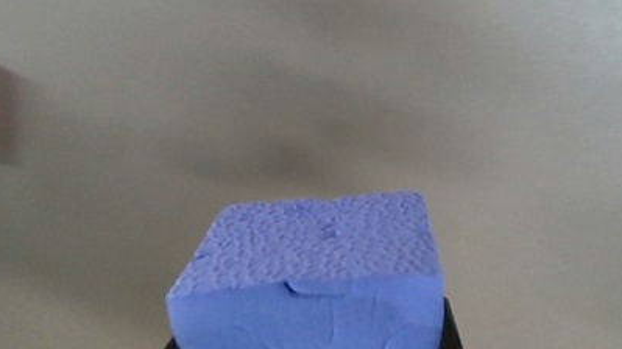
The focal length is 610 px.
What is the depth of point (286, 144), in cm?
35.2
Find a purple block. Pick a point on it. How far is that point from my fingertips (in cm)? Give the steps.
Where the fingertips would meet: at (322, 321), depth ≈ 16.4 cm
Purple block: at (307, 303), depth ≈ 12.1 cm
Ahead = object depth - fingertip depth = 12.1 - 16.4 = -4.3 cm
Right of the fingertips ≈ 0.0 cm
Down from the fingertips ≈ -1.9 cm
Distance = √(ahead² + right² + down²) = √((-4.3)² + 0.0² + (-1.9)²) = 4.7 cm
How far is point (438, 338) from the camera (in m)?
0.127
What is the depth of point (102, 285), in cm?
39.8
